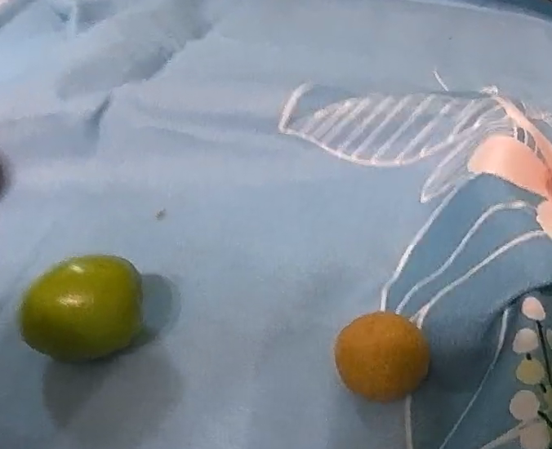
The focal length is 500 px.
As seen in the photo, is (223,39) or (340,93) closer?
(340,93)

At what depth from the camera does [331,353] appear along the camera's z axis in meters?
0.151

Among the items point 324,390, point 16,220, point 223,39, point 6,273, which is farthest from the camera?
point 223,39

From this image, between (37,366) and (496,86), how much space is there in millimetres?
275

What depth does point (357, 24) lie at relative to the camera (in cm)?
34.2

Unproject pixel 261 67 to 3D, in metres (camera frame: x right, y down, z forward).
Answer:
(-0.008, -0.089, 0.272)

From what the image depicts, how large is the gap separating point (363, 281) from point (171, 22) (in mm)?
239

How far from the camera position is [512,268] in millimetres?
134

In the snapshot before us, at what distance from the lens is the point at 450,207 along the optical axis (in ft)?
0.566

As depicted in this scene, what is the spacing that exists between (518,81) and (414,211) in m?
0.157

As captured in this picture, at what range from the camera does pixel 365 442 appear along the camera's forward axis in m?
0.128

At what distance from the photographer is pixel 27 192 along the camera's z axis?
0.742ft

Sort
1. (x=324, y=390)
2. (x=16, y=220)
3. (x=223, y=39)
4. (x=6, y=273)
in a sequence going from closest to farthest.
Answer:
(x=324, y=390), (x=6, y=273), (x=16, y=220), (x=223, y=39)

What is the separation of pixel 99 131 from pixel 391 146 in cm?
12.8

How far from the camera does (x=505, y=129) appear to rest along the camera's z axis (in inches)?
7.38

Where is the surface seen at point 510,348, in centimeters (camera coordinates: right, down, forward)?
(6.1, 2.9, 11.8)

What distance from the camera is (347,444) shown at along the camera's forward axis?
12.8cm

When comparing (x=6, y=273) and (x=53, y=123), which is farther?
(x=53, y=123)

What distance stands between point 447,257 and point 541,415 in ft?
0.220

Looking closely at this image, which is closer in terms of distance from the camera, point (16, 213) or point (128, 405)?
point (128, 405)

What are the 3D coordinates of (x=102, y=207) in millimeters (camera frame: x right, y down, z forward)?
(-75, -10, 212)

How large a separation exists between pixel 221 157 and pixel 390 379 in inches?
4.79

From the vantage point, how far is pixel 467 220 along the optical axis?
160 mm
